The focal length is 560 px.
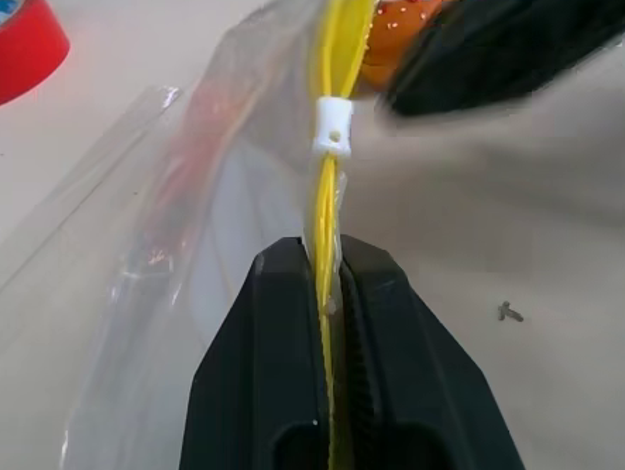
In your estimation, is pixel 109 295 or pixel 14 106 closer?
pixel 109 295

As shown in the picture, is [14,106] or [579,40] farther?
[14,106]

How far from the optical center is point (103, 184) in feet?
0.886

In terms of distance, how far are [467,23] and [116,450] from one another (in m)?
0.155

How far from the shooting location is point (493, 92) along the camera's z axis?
127mm

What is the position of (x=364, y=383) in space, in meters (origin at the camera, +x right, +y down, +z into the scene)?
(0.006, 0.017, 0.065)

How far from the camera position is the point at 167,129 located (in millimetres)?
291

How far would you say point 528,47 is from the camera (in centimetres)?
11.9

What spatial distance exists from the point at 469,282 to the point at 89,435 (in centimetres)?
13.3

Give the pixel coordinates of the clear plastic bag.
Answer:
(233, 150)

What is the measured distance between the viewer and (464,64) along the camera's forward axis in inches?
4.81

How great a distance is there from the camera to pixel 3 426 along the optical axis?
0.186 m

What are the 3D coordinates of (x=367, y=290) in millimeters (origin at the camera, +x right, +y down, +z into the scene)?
(7, 7, 75)

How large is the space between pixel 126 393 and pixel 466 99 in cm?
14.0

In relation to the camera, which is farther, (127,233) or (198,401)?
(127,233)

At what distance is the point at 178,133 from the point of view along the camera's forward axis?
0.922ft

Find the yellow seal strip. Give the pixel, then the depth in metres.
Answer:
(336, 78), 0.103 metres

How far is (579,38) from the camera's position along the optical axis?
0.118m

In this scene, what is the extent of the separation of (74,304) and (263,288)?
0.172 metres
